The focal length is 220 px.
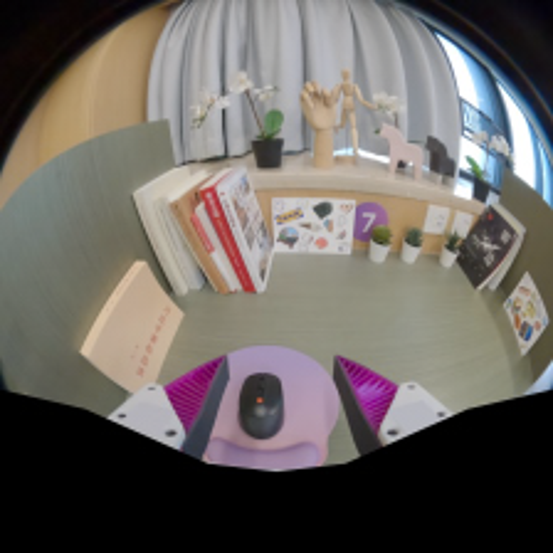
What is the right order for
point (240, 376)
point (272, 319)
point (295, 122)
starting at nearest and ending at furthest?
point (240, 376)
point (272, 319)
point (295, 122)

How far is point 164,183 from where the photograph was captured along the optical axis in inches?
14.89

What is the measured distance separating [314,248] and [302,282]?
12.6cm

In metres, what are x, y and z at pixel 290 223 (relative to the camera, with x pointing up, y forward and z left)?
(0.135, 0.547, -0.034)

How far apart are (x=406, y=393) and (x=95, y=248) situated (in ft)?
1.306

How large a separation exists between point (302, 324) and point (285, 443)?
22.6 cm

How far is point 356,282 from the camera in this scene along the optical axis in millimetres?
487

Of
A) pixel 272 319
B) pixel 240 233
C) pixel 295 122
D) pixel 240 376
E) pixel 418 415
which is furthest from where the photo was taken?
pixel 295 122

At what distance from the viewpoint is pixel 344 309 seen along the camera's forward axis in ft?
1.405

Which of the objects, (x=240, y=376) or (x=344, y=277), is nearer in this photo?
(x=240, y=376)

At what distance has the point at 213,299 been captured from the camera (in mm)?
469

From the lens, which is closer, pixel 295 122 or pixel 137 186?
pixel 137 186

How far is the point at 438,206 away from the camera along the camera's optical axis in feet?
1.499

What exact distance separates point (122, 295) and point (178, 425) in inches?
12.05

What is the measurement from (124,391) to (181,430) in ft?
1.184

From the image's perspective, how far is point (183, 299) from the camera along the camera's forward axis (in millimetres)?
473

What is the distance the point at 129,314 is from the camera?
0.296m

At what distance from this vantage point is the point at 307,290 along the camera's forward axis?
0.479 m

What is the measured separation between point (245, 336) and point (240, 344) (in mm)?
18

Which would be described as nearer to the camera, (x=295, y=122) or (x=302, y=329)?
(x=302, y=329)

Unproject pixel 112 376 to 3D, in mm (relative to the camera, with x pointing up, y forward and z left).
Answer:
(-158, 231, 258)

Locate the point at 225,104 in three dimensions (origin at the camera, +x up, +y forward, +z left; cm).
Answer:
(41.3, 38.6, 12.3)

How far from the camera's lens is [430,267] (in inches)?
20.12
